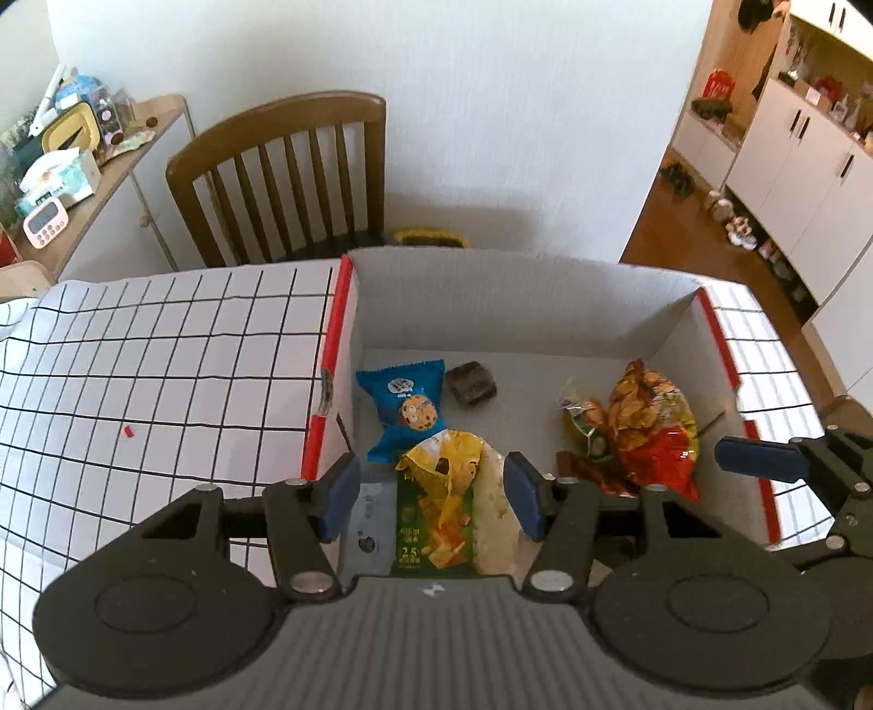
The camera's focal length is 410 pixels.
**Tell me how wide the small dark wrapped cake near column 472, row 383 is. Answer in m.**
Approximately 0.035 m.

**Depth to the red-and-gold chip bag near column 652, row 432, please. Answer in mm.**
That's 237 mm.

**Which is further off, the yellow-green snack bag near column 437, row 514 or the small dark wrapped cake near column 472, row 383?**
The small dark wrapped cake is farther.

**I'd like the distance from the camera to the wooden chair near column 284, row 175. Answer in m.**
0.766 m.

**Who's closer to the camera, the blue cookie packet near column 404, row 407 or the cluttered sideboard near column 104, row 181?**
Closer: the blue cookie packet

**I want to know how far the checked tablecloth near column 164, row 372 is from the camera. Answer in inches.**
It's roughly 13.1 in from the lens.

